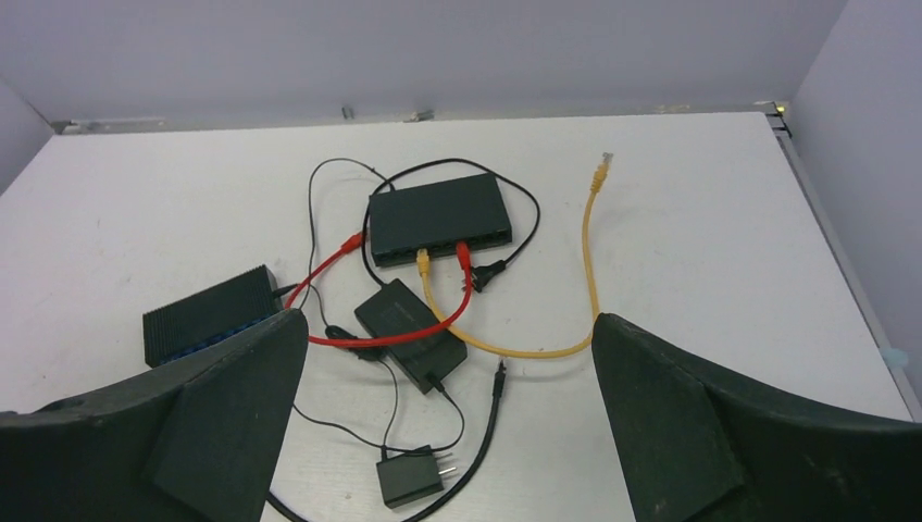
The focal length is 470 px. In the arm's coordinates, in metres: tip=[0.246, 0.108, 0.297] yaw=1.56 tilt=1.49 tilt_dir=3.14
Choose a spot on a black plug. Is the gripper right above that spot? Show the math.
Black plug: pixel (482, 272)
Where the gripper would land: (486, 489)
Gap right in the picture ≈ 0.004 m
Gap up in the picture ≈ 0.210 m
Picture right, in the arm's axes = (cos(yaw), sin(yaw)) = (cos(1.56), sin(1.56)) = (0.011, 1.000)
Picture up, in the arm's axes = (-sin(yaw), cos(yaw)) = (-1.000, 0.011)
Move = gap right × picture right + gap up × picture up = 0.004 × (0.011, 1.000) + 0.210 × (-1.000, 0.011) = (-0.210, 0.006) m
Goal = tip + move = (0.246, 0.108) + (-0.210, 0.006) = (0.036, 0.114) m
Length of the move = √((-0.210)² + 0.006²) = 0.210 m
Lined up (within 0.02 m)? 0.210 ≥ 0.02, so no
